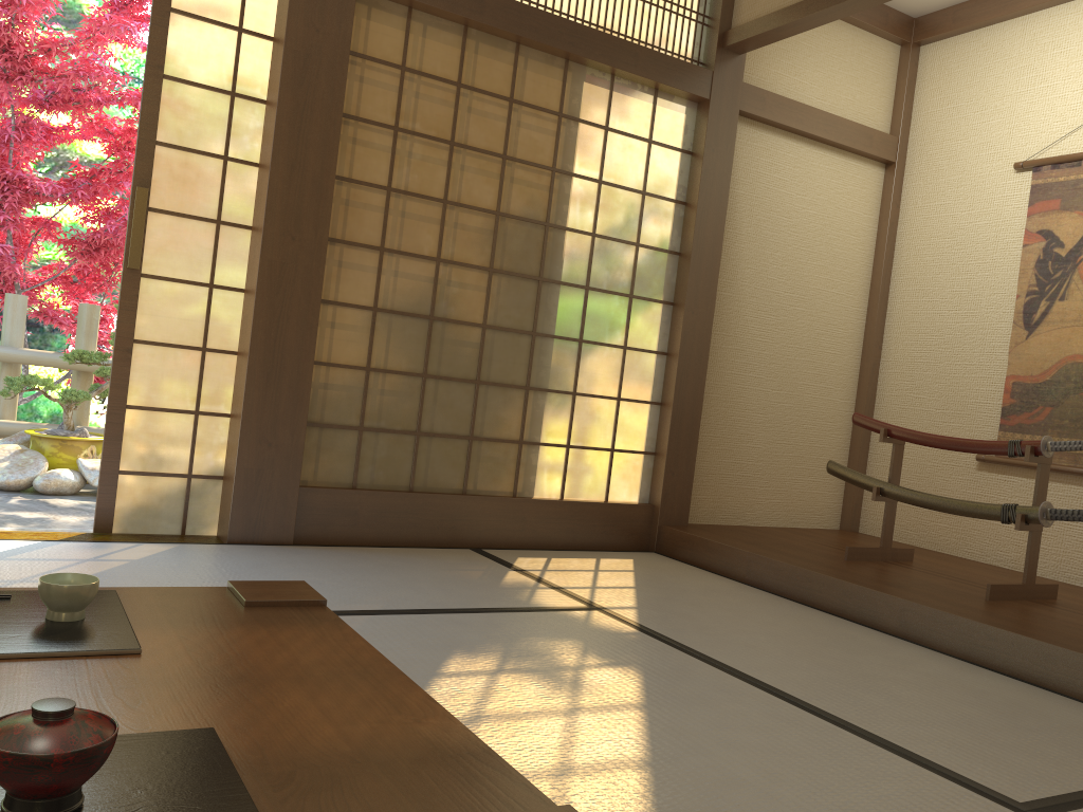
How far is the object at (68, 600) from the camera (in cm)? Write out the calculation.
Edges: (37, 588), (98, 588)
Real size ≈ 8.2 cm
Size in pixels = 98 − 37 = 61 px
Focal length ≈ 940 px
Depth = focal length × real size / size in pixels = 940 × 8.2 / 61 = 126.4 cm
